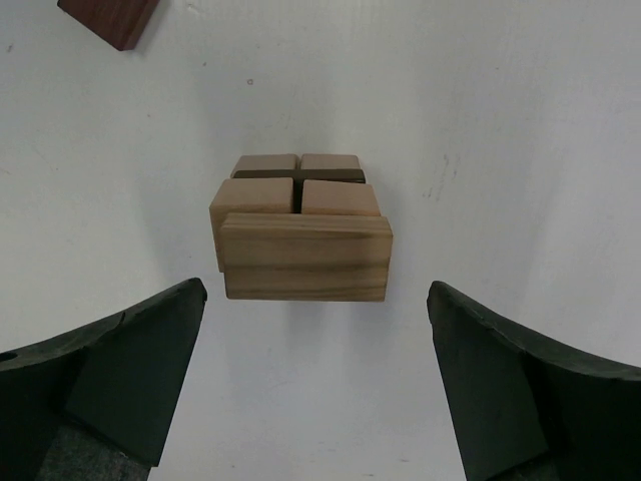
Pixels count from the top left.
The TCP must translate sideways to align with the tower located at (300, 241), by 0.4cm left.
The tower located at (300, 241) lies ahead of the gripper tips, along the gripper axis, by 0.5cm.
